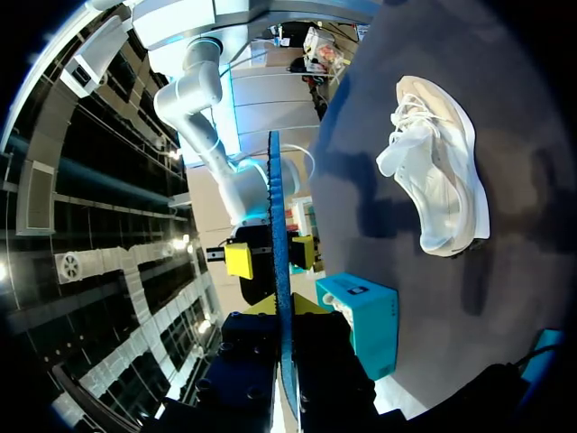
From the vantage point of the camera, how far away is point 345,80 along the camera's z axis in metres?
0.451

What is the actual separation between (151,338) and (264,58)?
24.187 feet

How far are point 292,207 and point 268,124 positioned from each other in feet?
3.845

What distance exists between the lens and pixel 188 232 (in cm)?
738.8

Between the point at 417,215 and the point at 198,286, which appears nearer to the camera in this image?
the point at 417,215

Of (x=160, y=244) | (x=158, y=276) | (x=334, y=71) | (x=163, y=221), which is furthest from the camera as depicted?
(x=163, y=221)

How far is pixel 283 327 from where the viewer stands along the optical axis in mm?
79

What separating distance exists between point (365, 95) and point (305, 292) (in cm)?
253.6

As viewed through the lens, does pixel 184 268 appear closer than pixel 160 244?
No

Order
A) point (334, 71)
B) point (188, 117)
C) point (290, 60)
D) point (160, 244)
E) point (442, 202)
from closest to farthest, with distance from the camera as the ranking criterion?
point (442, 202), point (188, 117), point (334, 71), point (290, 60), point (160, 244)

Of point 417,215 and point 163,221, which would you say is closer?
point 417,215

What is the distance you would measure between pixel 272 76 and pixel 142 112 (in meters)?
4.804

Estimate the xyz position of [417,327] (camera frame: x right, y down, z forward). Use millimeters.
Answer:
(312, 252, 322)

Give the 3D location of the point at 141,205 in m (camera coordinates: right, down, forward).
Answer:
(-4.805, -0.526, 4.933)

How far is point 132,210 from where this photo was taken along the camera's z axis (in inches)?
174.88

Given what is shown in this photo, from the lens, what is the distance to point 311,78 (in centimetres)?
213.5

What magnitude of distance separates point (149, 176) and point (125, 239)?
2.331 metres

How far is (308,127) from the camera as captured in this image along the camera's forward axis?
217.0cm

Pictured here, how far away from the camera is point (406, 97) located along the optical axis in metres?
0.191

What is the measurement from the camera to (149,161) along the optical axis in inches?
200.44

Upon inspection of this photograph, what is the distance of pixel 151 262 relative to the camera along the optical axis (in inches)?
198.40

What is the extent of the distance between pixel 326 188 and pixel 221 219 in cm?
171.2

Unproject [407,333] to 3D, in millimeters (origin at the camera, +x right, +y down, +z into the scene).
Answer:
(314, 291, 357)
